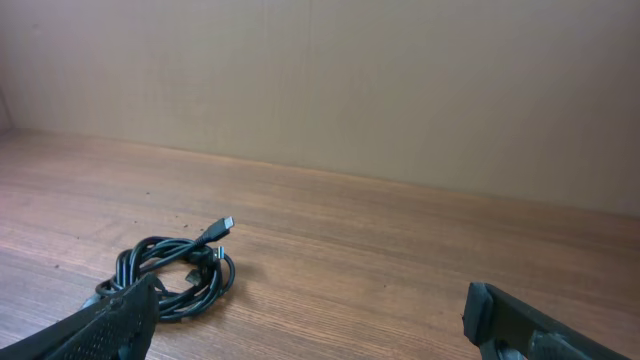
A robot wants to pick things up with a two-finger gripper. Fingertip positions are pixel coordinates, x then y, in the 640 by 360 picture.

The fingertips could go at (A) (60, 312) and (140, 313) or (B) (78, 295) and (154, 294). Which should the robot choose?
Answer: B

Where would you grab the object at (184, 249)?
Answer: [[187, 284], [223, 301]]

